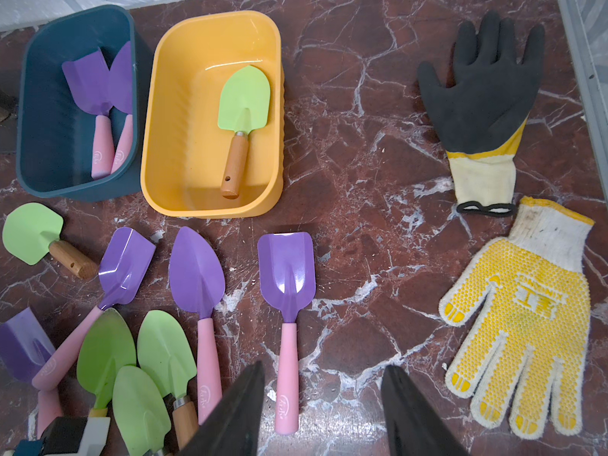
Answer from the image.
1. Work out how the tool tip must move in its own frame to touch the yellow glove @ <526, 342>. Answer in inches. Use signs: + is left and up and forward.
[-8.6, -5.4, 5.3]
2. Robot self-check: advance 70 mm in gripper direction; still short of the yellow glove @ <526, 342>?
Yes
